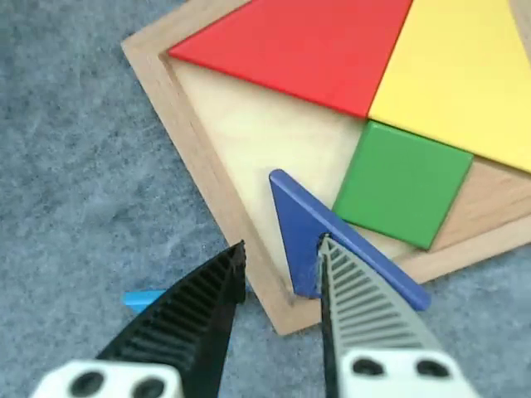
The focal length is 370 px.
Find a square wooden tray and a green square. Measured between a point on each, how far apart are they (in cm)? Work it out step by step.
Square wooden tray: pixel (171, 108), depth ≈ 12.7 cm
Green square: pixel (402, 182), depth ≈ 12.4 cm
Difference across the image ≈ 8.1 cm
Depth difference = 12.7 - 12.4 = 0.3 cm
Distance = √(difference across the image² + depth difference²) = √(8.1² + 0.3²) = 8.1 cm
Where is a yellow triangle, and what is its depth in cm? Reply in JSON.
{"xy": [456, 67], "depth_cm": 11.4}
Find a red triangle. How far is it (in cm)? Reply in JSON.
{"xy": [307, 41], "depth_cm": 11.7}
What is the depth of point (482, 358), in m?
0.146
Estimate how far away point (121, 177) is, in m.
0.143
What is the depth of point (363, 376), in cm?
7.4
